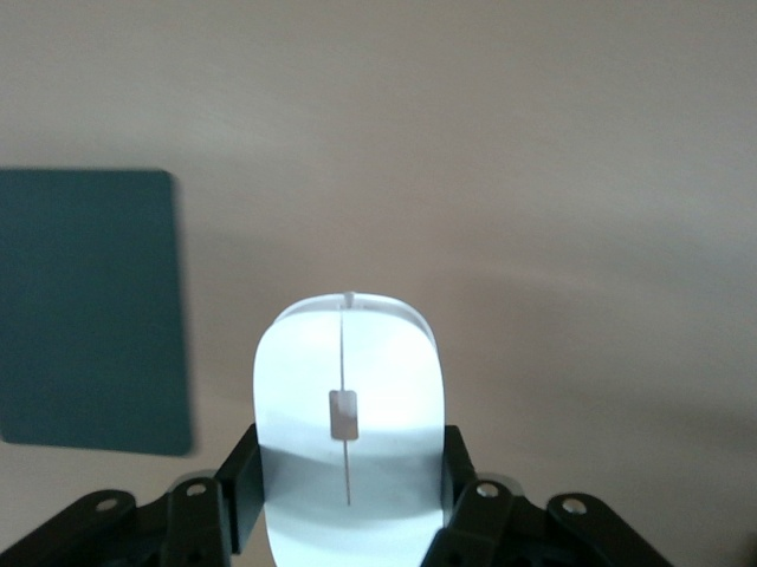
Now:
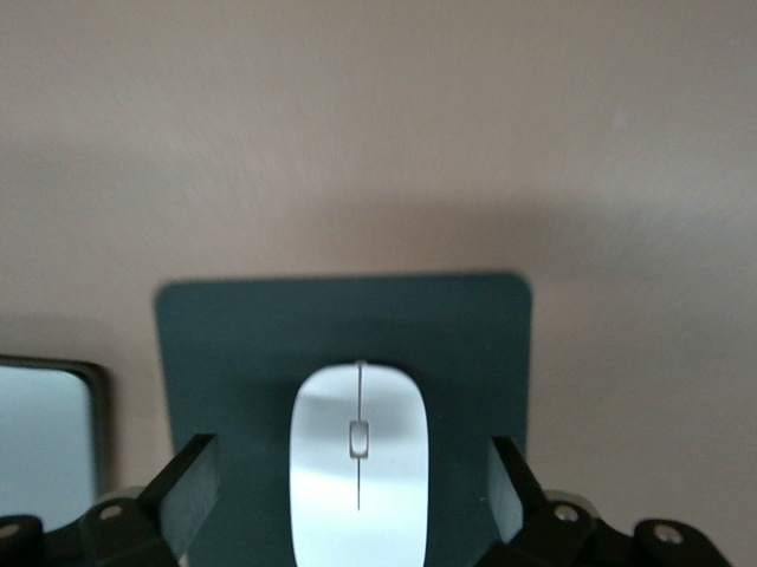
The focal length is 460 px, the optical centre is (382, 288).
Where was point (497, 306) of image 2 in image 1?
[151, 190]
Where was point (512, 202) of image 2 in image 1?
[154, 120]
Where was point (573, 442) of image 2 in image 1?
[210, 289]
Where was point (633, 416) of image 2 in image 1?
[248, 273]
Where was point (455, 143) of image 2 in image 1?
[116, 79]
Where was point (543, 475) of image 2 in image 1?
[194, 312]
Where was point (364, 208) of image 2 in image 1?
[64, 121]
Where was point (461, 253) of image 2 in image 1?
[126, 153]
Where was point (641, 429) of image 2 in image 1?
[255, 283]
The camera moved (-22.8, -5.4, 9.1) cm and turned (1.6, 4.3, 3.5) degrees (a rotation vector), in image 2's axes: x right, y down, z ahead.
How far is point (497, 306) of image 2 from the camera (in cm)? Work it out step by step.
In image 1: (151, 190)
Lens distortion: small
Corrected for the turn = (151, 190) rotated by (-1.6, -4.3, -3.5) degrees = (102, 215)
Parallax in x = 102 - 497 = -395 px
Pixels from centre = 102 - 382 = -280 px
Depth = (focal length * move right - pixels from centre * move ahead) / parallax = (460 * (-22.8) - (-280) * 9.1) / (-395) = (-10488 - (-2548)) / (-395) = -7940 / (-395) = 20.1 cm
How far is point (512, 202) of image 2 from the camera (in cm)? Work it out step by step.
In image 1: (154, 120)
Lens distortion: small
Corrected for the turn = (154, 120) rotated by (-1.6, -4.3, -3.5) degrees = (102, 143)
Parallax in x = 102 - 512 = -410 px
Pixels from centre = 102 - 382 = -280 px
Depth = (focal length * move right - pixels from centre * move ahead) / parallax = (460 * (-22.8) - (-280) * 9.1) / (-410) = (-10488 - (-2548)) / (-410) = -7940 / (-410) = 19.4 cm
